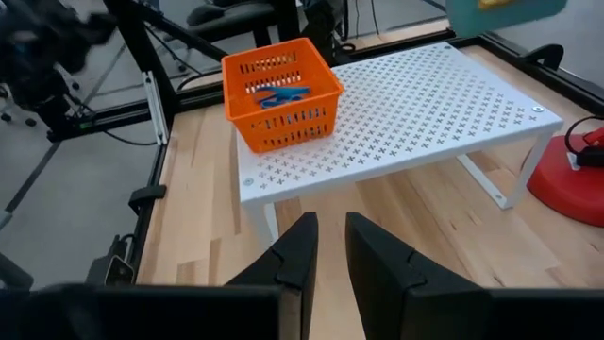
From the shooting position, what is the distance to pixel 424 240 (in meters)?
0.38

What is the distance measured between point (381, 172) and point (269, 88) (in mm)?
203

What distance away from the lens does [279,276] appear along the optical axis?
0.204 ft

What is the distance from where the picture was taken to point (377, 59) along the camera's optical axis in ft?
1.46

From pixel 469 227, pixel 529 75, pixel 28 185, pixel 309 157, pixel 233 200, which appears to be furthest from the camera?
pixel 28 185

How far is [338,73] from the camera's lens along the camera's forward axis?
0.43m

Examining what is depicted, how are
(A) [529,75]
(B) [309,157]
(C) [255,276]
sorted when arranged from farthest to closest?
(A) [529,75]
(B) [309,157]
(C) [255,276]

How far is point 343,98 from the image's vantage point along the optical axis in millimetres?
385

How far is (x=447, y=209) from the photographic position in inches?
15.85

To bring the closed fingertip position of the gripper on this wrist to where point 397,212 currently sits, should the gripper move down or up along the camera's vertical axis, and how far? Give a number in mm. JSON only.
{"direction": "down", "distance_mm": 38}

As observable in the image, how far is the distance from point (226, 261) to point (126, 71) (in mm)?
3594

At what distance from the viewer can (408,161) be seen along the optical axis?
29.0 centimetres

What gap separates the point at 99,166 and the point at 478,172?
7.850ft

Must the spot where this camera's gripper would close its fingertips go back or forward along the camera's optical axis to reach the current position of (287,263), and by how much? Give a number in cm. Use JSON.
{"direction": "back", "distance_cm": 4.2}

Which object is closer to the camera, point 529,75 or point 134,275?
point 134,275

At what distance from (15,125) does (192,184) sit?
3394mm

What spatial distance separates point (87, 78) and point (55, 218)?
7.059 ft

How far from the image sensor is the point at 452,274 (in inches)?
2.46

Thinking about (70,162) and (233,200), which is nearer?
(233,200)

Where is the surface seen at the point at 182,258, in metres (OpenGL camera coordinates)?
(-0.161, -0.118, -0.413)

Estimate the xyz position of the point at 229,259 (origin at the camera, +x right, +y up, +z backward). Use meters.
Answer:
(-0.094, -0.116, -0.402)

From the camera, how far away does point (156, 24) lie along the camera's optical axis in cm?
57.4

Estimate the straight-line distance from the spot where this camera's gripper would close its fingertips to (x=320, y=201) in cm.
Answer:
34.0

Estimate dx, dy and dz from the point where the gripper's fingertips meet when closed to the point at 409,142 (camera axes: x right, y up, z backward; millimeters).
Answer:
(97, 47, -196)

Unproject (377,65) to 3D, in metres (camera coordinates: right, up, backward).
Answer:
(0.107, 0.148, -0.430)

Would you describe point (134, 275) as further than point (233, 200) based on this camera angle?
No

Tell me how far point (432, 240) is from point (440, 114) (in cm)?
15.3
